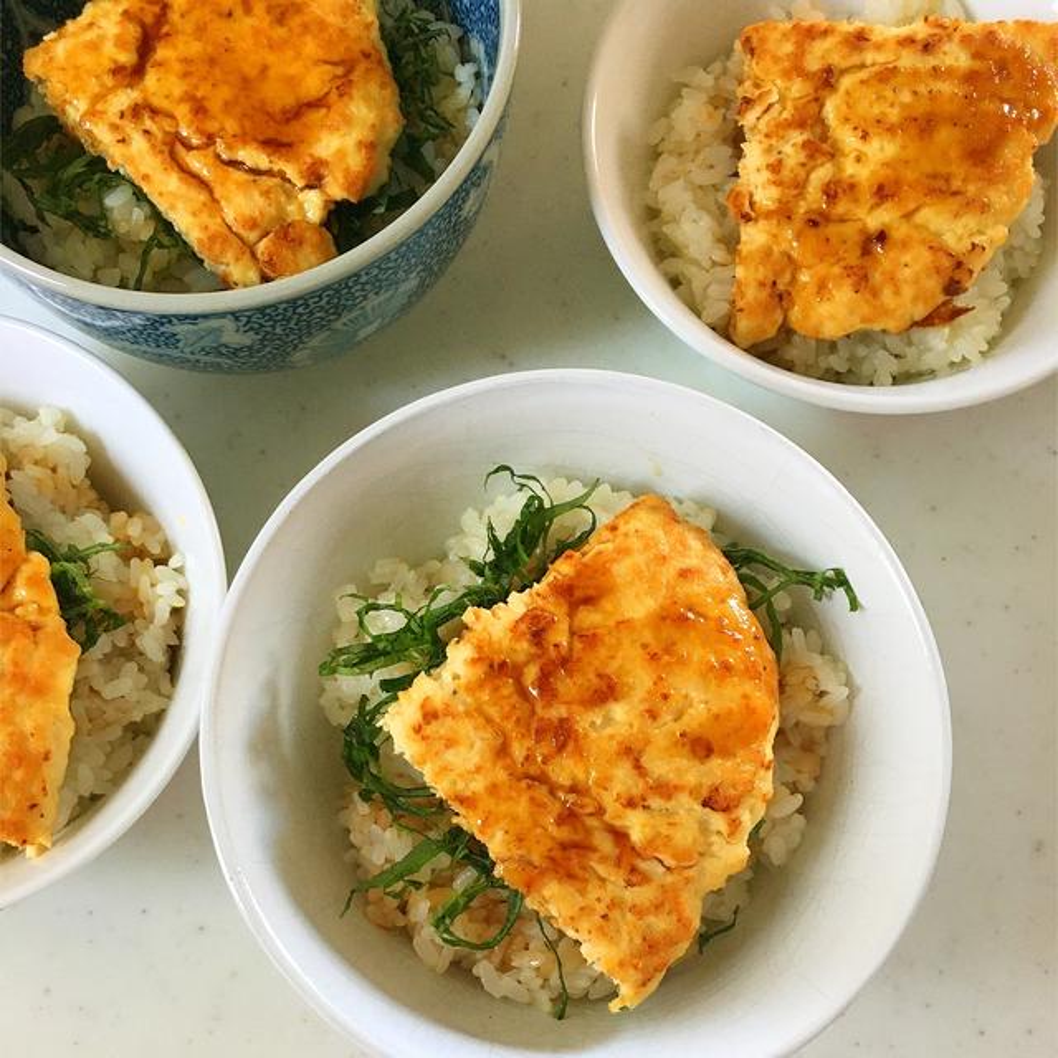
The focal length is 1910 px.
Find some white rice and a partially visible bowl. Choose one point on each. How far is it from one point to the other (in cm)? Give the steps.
White rice: pixel (524, 944), depth ~ 38.1 cm
Partially visible bowl: pixel (412, 523), depth ~ 39.9 cm
Difference across the image ~ 8.7 cm
Depth difference = 39.9 - 38.1 = 1.8 cm
Straight-line distance = sqrt(difference across the image**2 + depth difference**2) = sqrt(8.7**2 + 1.8**2) = 8.9 cm
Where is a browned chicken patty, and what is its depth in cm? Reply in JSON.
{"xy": [607, 739], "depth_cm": 36.1}
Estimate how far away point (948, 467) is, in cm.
43.0
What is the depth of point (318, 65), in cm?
37.8
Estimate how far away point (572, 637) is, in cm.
36.5
